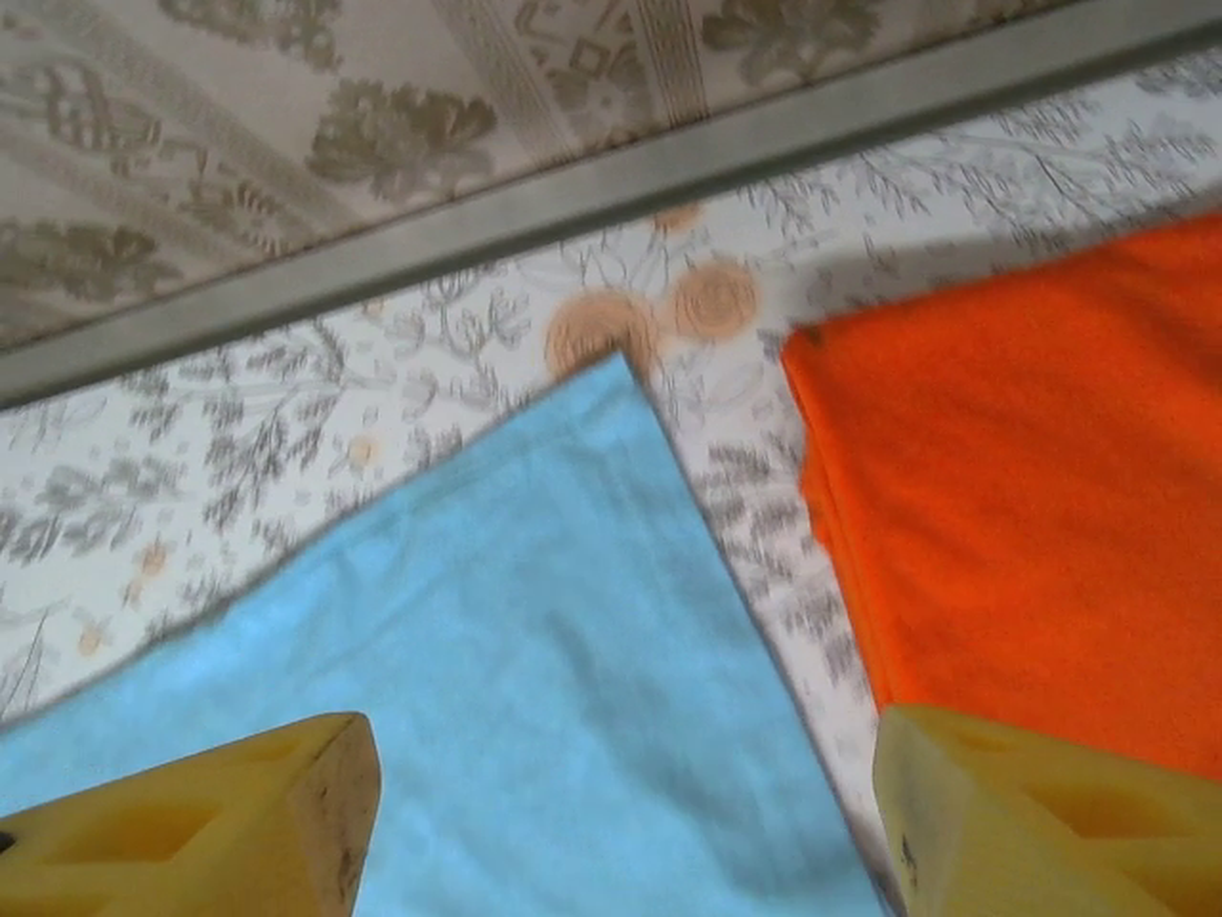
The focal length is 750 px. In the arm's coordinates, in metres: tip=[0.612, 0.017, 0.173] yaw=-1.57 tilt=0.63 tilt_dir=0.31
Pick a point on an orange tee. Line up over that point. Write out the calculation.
Orange tee: pixel (1012, 478)
Going straight down, the gripper lands at: (725, 642)
Offset right in the image ≈ 0.083 m
Offset up in the image ≈ 0.045 m
Image right, in the arm's axes = (cos(yaw), sin(yaw)) = (cos(-1.57), sin(-1.57)) = (0.001, -1.000)
Image up, in the arm's axes = (-sin(yaw), cos(yaw)) = (1.000, 0.001)
Move = offset right × image right + offset up × image up = 0.083 × (0.001, -1.000) + 0.045 × (1.000, 0.001) = (0.045, -0.083) m
Goal = tip + move = (0.612, 0.017) + (0.045, -0.083) = (0.657, -0.066) m
Length of the move = √(0.045² + (-0.083)²) = 0.094 m
Lined up to begin with (within 0.02 m)? 0.094 ≥ 0.02, so no
